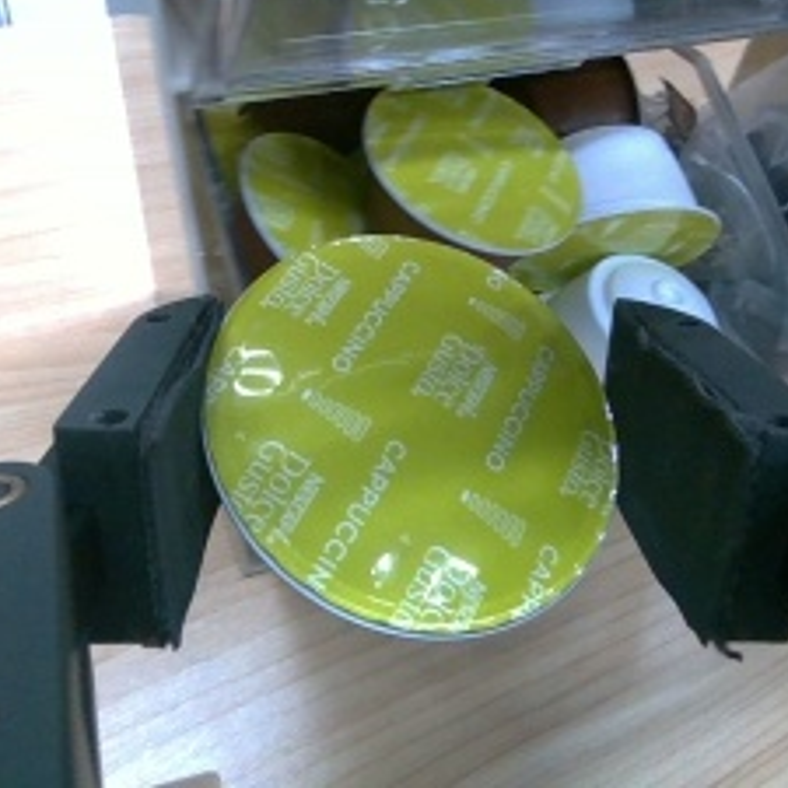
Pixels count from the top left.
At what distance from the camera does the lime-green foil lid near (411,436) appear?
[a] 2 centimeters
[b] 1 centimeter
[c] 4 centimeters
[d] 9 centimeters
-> d
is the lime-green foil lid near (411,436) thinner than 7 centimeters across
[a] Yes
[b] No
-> a
